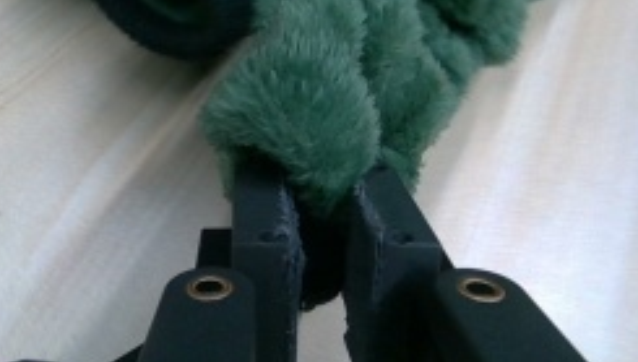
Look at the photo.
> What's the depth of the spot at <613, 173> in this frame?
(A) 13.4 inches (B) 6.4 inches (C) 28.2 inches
(B)
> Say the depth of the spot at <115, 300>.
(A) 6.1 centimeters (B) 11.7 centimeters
(B)
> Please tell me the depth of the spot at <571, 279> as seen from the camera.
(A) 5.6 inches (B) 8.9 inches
(A)
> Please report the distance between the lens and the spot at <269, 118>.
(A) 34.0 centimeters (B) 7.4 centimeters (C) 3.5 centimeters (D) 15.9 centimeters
(B)
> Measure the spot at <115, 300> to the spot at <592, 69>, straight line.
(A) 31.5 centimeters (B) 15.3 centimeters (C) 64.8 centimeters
(B)
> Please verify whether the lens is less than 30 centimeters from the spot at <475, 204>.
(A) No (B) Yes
(B)
